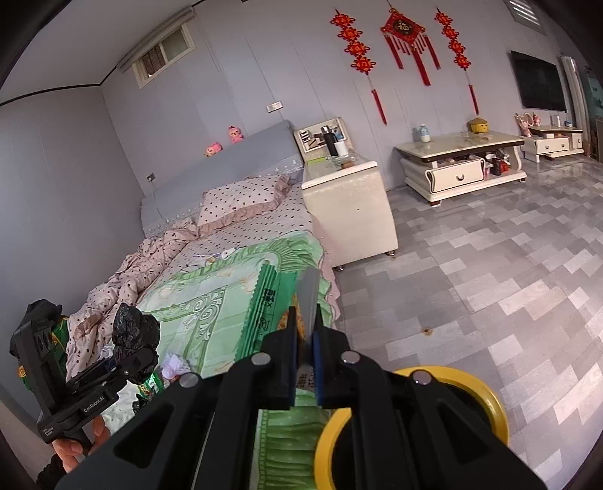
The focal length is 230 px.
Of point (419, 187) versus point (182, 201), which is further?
point (182, 201)

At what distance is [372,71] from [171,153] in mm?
2351

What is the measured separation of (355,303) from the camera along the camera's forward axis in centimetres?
120.3

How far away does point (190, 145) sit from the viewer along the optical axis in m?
2.142

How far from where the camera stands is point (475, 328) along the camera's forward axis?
75.6cm

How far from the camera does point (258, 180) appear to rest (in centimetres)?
180.4

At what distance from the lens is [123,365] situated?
0.534ft

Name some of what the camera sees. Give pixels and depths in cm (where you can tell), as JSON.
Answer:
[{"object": "yellow-rimmed bin", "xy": [486, 392]}, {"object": "black bag", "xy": [134, 330], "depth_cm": 17.7}]

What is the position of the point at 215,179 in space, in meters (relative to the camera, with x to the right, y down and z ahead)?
(-0.828, -0.747, 2.032)

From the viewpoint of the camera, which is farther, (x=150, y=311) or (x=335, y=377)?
(x=150, y=311)

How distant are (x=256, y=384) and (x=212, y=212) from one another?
189.4 cm

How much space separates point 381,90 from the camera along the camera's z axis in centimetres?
176.1

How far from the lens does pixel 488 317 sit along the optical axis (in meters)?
0.760

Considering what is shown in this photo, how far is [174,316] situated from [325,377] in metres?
0.909

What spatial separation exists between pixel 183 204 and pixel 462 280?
7.989 ft

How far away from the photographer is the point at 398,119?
1906 mm

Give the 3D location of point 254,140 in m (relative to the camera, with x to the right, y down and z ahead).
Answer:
(-0.442, -1.101, 1.970)

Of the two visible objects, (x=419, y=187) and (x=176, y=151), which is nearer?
(x=419, y=187)
